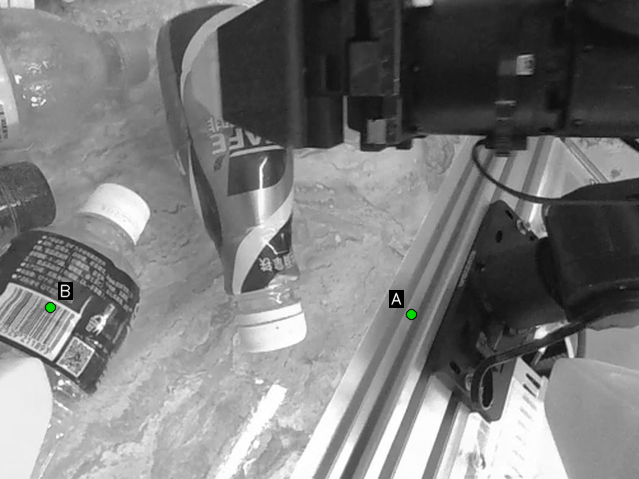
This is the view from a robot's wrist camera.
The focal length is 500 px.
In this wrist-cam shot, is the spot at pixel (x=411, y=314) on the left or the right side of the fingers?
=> Right.
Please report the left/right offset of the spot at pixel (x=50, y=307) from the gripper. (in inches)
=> 3.6 inches left.
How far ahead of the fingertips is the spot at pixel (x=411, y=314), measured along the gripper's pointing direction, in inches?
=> ~9.0 inches.
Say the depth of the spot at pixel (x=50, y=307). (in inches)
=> ~7.3 inches.
